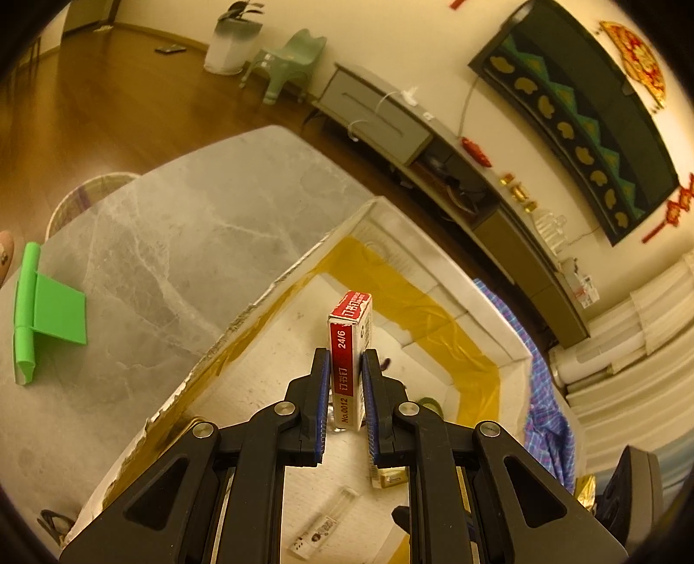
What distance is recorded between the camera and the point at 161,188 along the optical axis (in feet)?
0.792

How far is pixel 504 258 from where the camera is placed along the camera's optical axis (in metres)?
1.281

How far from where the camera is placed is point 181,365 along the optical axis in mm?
181

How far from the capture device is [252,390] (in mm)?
200

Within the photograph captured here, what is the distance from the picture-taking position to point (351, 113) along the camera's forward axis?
1.193 metres

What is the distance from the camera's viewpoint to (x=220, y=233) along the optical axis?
25.8cm

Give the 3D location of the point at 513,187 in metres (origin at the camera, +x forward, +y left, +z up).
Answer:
(1.302, -1.035, 0.609)

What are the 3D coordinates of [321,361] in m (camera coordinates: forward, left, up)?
(0.109, 0.009, -0.031)

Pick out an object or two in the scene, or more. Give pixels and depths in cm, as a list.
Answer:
- staple box (349, 347): 11.5 cm

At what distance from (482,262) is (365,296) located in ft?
5.299

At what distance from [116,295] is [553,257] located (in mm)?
1801

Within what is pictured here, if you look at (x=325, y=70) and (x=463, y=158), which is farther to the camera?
(x=325, y=70)

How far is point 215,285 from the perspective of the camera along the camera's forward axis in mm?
229

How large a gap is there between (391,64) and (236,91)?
38.54 inches

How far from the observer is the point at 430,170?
1309mm

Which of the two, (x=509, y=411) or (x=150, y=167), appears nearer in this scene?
(x=509, y=411)

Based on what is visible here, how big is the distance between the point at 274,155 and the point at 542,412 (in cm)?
62.2

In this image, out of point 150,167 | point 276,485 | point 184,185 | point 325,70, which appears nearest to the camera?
point 276,485
